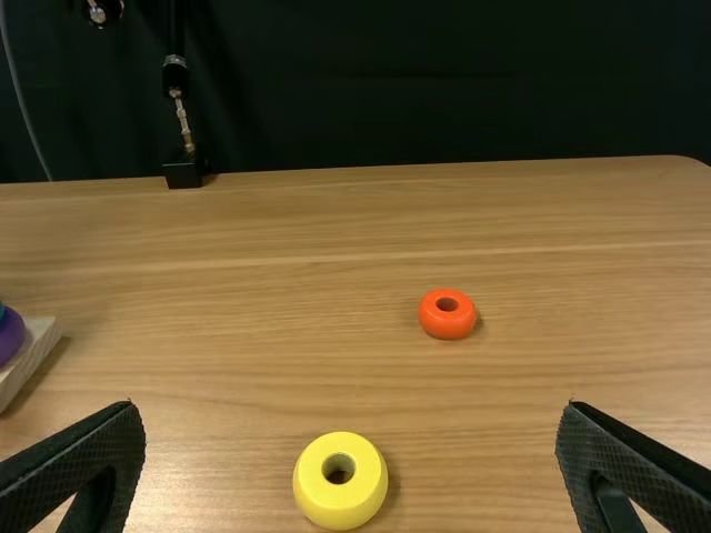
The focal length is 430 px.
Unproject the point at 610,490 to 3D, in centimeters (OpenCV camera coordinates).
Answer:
(4.9, 4.2, 8.0)

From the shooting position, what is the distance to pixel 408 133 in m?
0.694

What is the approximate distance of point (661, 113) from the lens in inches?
26.11

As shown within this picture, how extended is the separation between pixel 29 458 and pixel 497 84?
71.5 cm

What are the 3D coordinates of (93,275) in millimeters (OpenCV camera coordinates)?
(-248, 7, 417)

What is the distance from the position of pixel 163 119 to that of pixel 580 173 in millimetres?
629

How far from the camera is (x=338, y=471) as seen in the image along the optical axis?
0.229 metres

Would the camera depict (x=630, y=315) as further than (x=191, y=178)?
No

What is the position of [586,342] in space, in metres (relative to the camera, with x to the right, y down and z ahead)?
(0.174, 0.054, 0.313)

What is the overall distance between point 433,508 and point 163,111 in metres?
0.688

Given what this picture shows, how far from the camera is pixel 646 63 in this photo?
0.626m

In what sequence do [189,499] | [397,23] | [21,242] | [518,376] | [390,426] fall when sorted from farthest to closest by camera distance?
1. [397,23]
2. [21,242]
3. [518,376]
4. [390,426]
5. [189,499]

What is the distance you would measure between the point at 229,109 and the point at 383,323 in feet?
1.649

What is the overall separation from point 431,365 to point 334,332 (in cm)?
7.9

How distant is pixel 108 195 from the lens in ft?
1.870

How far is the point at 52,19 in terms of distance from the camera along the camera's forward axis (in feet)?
2.037

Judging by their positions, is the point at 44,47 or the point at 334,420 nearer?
the point at 334,420

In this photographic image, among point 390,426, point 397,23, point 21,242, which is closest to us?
point 390,426

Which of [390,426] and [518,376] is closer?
[390,426]

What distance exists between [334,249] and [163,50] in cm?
45.2

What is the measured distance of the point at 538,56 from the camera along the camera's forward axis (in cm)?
62.6

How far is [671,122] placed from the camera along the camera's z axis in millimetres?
670

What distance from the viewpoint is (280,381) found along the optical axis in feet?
0.976
